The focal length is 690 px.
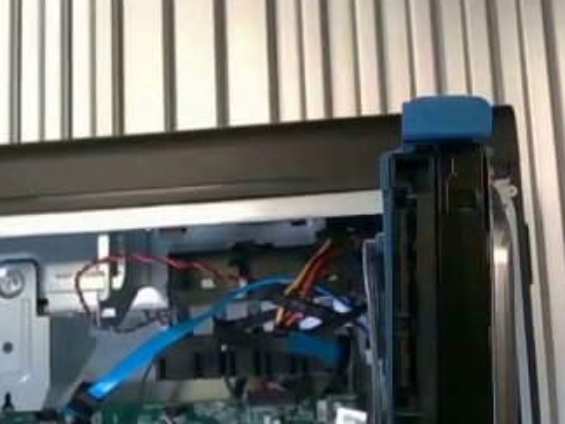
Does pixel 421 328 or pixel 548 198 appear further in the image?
pixel 548 198

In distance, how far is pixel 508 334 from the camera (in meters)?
0.11

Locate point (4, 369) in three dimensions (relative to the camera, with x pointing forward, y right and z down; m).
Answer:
(0.414, -0.157, 0.090)

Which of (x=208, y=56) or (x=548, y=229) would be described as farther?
(x=208, y=56)

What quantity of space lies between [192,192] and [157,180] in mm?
18

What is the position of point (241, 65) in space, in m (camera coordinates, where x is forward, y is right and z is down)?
(0.523, -0.029, -0.108)

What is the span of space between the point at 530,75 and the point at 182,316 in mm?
293

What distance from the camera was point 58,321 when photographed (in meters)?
0.42

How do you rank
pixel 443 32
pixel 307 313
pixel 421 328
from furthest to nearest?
pixel 443 32
pixel 307 313
pixel 421 328

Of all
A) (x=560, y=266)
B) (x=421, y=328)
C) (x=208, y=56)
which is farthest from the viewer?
(x=208, y=56)

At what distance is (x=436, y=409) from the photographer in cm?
11.1

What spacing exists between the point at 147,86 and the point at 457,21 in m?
0.24

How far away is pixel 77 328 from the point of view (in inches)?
17.32

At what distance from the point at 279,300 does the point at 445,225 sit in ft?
0.61

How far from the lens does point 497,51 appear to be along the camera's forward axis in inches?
19.11

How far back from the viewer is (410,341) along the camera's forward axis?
11.5 centimetres

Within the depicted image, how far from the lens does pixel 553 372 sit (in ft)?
1.46

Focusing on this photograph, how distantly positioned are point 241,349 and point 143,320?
0.07 meters

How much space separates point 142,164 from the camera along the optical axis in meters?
0.34

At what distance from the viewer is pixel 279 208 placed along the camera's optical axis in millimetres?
323

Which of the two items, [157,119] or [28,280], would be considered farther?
[157,119]

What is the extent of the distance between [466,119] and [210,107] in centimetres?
41.8

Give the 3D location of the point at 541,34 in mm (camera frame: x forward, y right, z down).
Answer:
(480, 187, -130)
